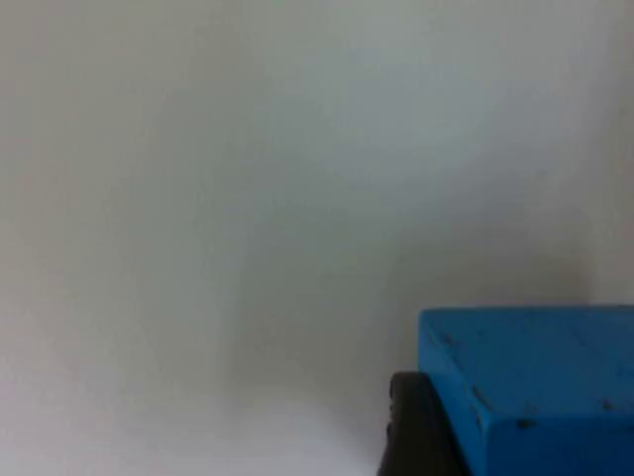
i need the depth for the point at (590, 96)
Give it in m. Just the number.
0.134
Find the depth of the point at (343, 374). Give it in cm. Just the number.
13.4
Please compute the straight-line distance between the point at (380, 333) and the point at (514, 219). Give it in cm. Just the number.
3.9
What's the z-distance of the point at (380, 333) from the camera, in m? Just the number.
0.134
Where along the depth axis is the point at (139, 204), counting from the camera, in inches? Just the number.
4.6
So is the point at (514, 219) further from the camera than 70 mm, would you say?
yes
